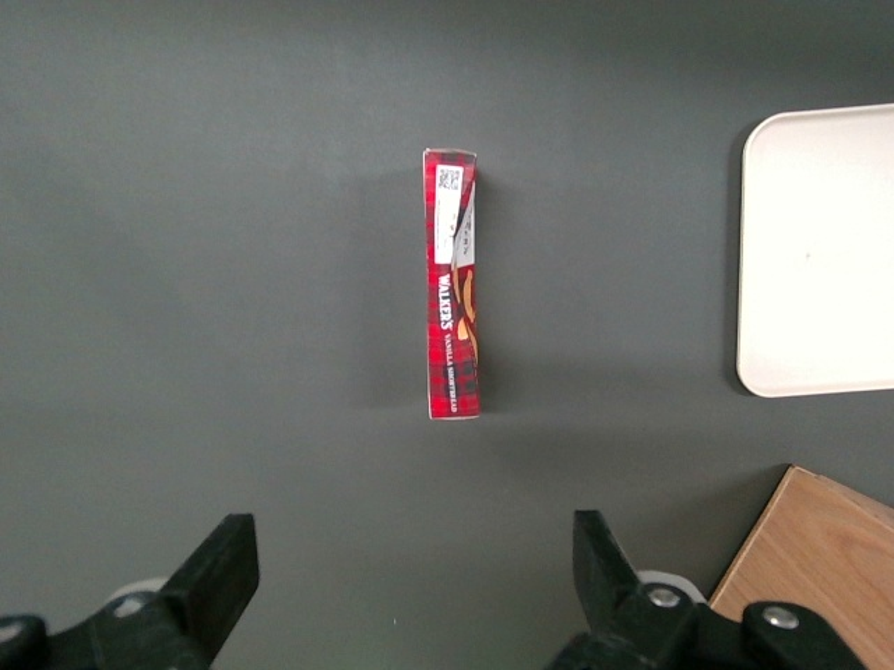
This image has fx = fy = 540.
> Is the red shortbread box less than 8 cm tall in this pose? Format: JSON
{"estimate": false}
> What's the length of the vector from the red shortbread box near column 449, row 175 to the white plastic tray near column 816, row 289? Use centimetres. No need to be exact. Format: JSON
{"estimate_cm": 38}
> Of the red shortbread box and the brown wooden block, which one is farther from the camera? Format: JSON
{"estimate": "brown wooden block"}
